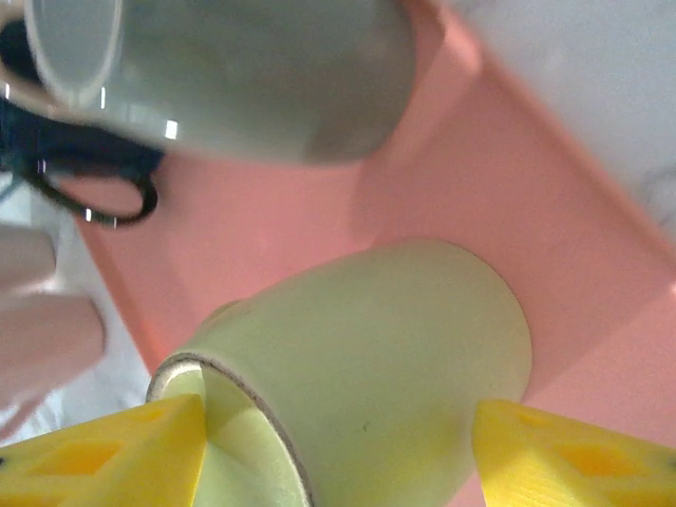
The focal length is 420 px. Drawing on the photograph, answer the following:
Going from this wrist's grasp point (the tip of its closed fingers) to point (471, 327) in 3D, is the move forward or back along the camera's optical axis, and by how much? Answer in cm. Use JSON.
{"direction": "forward", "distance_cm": 2.2}

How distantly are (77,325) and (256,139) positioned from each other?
27.6 centimetres

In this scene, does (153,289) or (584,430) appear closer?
(584,430)

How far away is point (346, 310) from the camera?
0.320 feet

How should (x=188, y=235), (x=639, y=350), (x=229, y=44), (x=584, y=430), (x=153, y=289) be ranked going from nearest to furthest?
1. (x=584, y=430)
2. (x=229, y=44)
3. (x=639, y=350)
4. (x=188, y=235)
5. (x=153, y=289)

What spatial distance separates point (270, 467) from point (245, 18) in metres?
0.098

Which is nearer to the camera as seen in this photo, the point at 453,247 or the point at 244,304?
the point at 244,304

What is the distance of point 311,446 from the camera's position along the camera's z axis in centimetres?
7.6

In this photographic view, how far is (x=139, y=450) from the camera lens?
0.218 feet

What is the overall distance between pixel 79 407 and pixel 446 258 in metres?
0.403

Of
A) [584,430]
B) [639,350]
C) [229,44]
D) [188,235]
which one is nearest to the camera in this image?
[584,430]

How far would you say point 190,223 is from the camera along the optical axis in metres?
0.248

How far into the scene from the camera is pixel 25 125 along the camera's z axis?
192 mm

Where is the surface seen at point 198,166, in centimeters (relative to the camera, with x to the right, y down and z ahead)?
(-8.0, -5.2, 23.6)

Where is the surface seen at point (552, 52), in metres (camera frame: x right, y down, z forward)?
(0.069, -0.065, 0.131)

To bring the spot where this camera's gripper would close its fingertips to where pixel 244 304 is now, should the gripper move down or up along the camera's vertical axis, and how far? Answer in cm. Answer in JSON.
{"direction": "up", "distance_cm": 2.5}

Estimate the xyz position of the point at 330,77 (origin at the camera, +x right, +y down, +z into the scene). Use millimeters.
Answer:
(-2, -54, 124)

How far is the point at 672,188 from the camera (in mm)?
119

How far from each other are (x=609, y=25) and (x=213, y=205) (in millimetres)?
191

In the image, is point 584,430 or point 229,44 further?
point 229,44

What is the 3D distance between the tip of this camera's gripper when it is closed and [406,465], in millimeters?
17

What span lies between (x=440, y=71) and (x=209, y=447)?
0.140 meters

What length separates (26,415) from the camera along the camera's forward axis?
335mm

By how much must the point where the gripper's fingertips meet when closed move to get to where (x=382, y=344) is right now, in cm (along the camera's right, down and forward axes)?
(1.0, -1.6, 0.1)

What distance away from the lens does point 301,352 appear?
85mm

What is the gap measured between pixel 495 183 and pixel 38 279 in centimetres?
39.8

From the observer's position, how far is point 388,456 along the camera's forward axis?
0.273 ft
